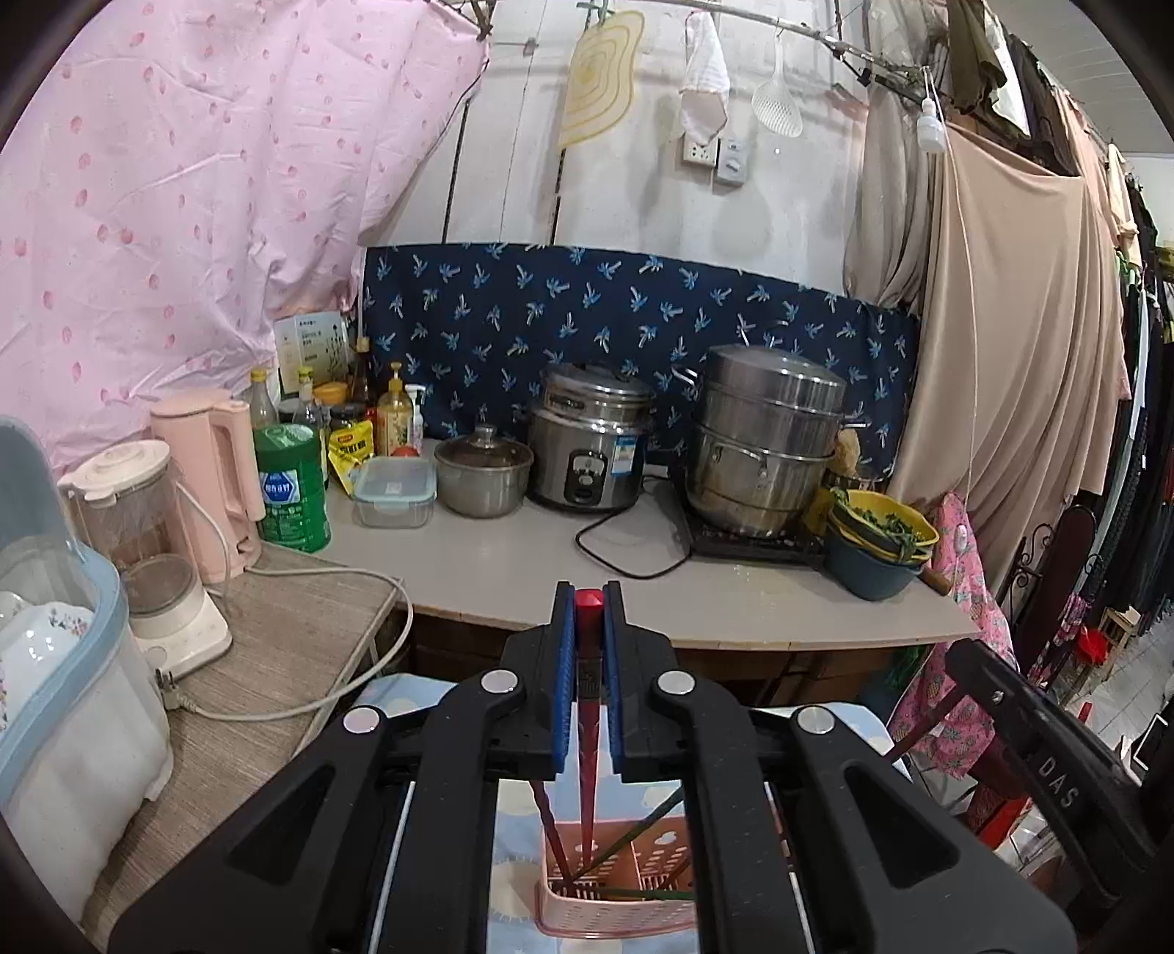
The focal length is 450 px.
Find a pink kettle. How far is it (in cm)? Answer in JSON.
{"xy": [213, 469], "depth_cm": 41.9}
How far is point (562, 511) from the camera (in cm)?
88.9
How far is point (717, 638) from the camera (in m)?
0.59
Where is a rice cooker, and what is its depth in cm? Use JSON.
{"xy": [591, 447], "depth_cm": 81.5}
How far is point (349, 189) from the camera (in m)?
0.70
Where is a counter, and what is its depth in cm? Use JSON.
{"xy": [665, 585], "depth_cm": 69.9}
